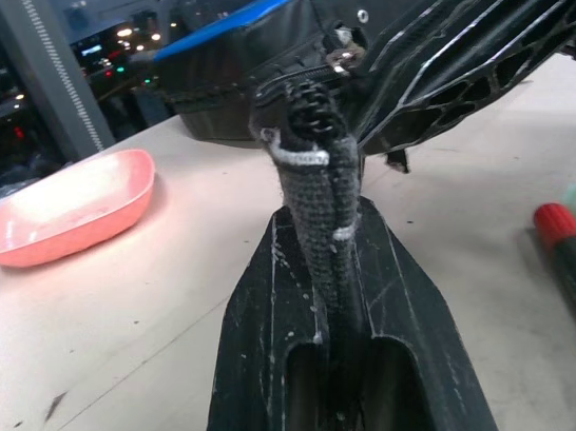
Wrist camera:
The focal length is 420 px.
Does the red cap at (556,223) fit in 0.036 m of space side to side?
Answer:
yes
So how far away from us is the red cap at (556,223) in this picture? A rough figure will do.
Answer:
19 cm
